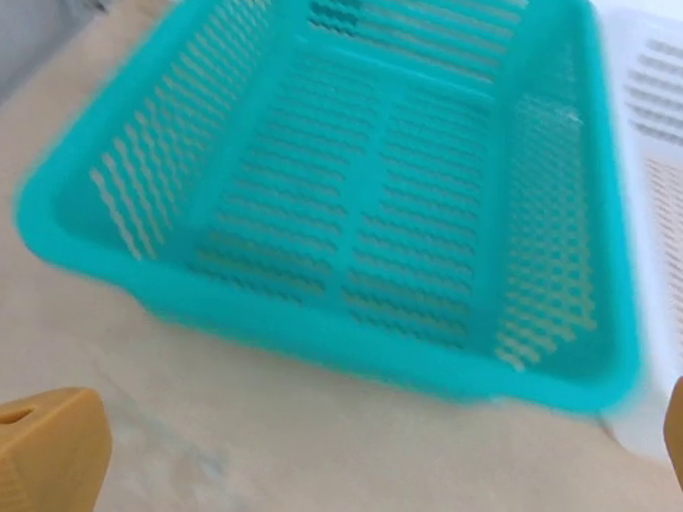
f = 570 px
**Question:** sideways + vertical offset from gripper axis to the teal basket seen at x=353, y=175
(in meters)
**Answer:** Left by 0.019 meters, down by 0.089 meters.

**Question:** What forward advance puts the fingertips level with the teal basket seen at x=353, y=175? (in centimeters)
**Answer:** 29.9 centimeters.

